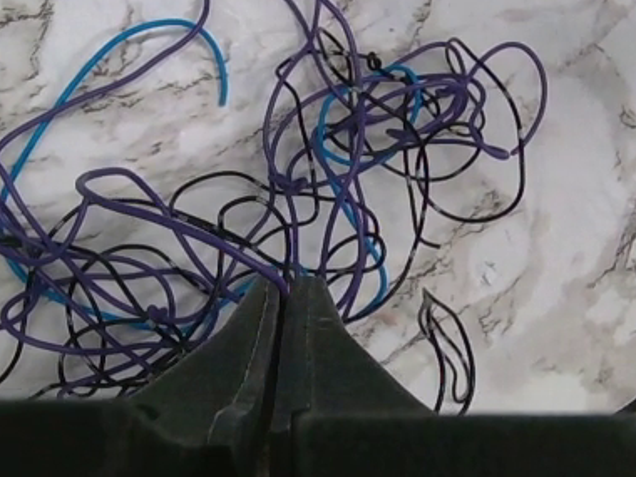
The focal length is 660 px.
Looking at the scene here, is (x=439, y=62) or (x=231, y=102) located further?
(x=439, y=62)

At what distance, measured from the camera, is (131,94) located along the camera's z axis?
199 mm

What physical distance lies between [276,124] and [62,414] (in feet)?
0.63

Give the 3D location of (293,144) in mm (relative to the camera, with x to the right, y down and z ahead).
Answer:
(-8, -32, 223)

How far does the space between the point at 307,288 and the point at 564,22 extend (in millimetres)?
208

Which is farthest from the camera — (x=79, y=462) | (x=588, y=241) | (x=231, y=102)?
(x=588, y=241)

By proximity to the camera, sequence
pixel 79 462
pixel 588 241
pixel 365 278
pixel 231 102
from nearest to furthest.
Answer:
pixel 79 462 < pixel 231 102 < pixel 365 278 < pixel 588 241

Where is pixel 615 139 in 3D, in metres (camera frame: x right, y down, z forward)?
(0.135, -0.045, 0.293)

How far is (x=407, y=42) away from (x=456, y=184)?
0.06 m

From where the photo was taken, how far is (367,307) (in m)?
0.24

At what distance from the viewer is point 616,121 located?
0.29 m

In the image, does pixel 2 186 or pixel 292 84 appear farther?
pixel 292 84

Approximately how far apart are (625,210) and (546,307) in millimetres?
64

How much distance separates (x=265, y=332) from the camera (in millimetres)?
107

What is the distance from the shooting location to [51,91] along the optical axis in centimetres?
18.9

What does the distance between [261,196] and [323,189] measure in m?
0.02

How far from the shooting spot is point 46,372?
0.19 meters

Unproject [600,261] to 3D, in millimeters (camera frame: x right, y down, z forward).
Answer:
(125, 10, 291)

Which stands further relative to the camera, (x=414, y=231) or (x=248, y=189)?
(x=414, y=231)

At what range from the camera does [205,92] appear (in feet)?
0.69

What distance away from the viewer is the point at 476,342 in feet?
0.86

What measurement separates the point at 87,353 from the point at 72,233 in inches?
1.39

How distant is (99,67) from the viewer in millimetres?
195
